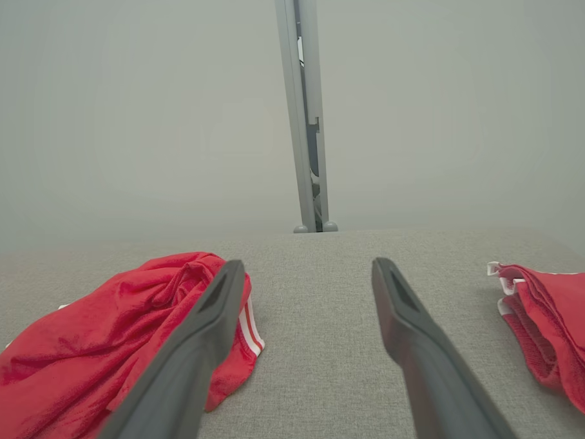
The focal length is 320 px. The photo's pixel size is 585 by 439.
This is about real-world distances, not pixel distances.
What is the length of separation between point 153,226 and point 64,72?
387mm

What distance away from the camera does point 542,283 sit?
10.02 inches

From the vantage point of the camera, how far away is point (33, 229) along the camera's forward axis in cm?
88.2

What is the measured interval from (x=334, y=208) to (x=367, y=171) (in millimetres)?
123

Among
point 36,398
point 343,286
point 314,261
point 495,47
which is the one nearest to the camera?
point 36,398

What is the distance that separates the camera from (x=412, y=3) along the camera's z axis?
1.995 ft

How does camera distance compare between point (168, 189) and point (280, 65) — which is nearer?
point (280, 65)

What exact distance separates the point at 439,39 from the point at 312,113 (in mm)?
284

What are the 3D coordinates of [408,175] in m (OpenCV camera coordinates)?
(0.273, -0.103, 0.748)

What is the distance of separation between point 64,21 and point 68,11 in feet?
0.070

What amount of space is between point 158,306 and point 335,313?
6.78 inches

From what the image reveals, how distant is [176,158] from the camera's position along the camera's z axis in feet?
2.544

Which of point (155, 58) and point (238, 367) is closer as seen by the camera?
point (238, 367)

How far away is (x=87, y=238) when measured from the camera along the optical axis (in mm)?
883

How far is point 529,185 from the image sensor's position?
28.23 inches

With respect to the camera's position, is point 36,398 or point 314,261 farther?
point 314,261

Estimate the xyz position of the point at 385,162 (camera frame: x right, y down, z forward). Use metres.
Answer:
(0.216, -0.133, 0.742)

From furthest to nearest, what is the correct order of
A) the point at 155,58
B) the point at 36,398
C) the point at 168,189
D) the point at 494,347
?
the point at 168,189, the point at 155,58, the point at 494,347, the point at 36,398

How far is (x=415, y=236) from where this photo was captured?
1.553 ft

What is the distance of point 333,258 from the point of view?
433mm

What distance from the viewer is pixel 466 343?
0.277 metres

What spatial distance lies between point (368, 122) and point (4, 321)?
2.307 feet

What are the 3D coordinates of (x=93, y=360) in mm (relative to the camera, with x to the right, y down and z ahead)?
(-158, 112, 248)
